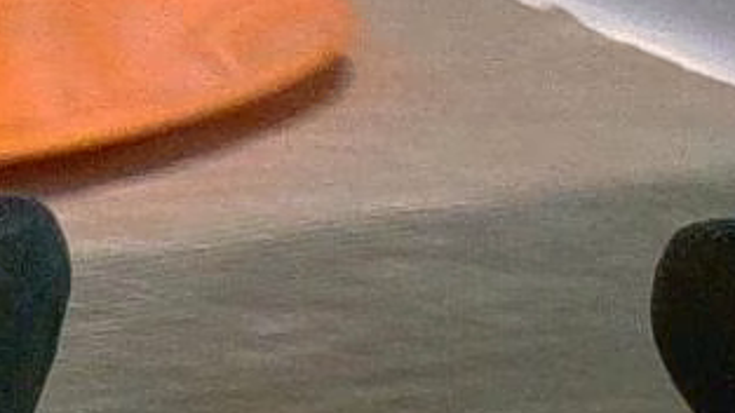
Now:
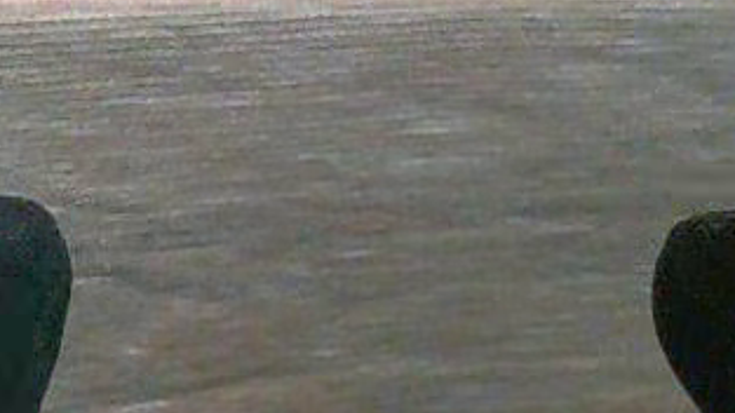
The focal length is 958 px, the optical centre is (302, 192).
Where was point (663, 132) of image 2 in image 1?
[474, 304]
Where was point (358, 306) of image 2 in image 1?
out of view
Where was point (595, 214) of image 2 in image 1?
[425, 375]
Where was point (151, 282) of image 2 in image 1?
out of view
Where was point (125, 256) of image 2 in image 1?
out of view
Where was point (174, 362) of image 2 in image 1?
out of view
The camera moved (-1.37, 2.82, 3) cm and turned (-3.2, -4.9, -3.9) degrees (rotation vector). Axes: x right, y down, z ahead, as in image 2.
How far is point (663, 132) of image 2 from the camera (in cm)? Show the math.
Match in image 1: (474, 304)
Lens distortion: small
Without the rotation = (474, 304) rotated by (3.2, 4.9, 3.9) degrees = (553, 266)
Parallax in y = 266 - 132 = 134 px
Pixels from centre = 266 - 192 = 74 px
Depth = (focal length * move down - pixels from centre * move ahead) / parallax = (958 * 2.82 - 74 * 3) / 134 = (2701.56 - 222) / 134 = 2479.56 / 134 = 18.5 cm
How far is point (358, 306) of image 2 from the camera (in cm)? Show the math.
Match in image 1: out of view, so can't triangulate
Estimated depth: about 19.0 cm
